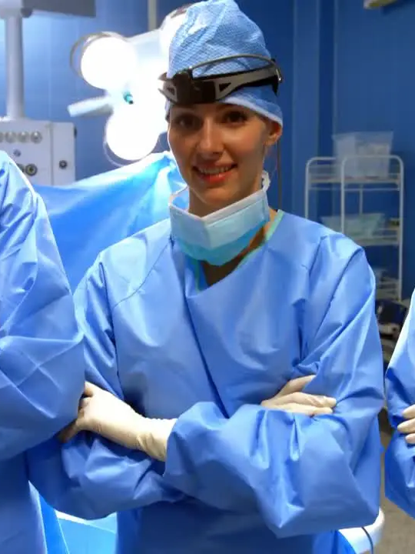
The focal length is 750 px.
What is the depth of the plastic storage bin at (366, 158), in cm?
379.9
